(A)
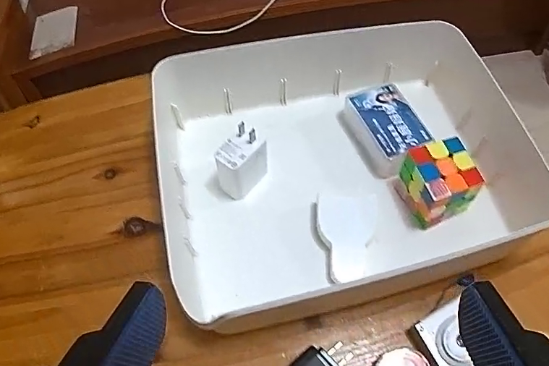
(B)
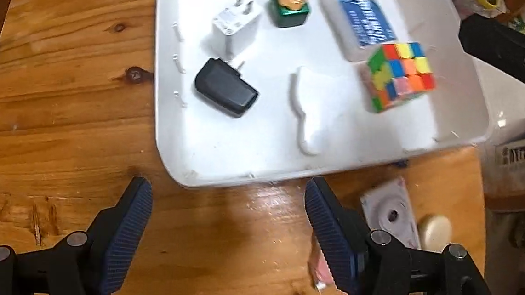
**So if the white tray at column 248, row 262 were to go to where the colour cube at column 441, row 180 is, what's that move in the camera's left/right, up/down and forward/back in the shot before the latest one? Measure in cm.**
Right 16.0 centimetres, up 6.9 centimetres and back 1.0 centimetres.

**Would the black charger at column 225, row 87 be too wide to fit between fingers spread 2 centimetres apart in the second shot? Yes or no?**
Yes.

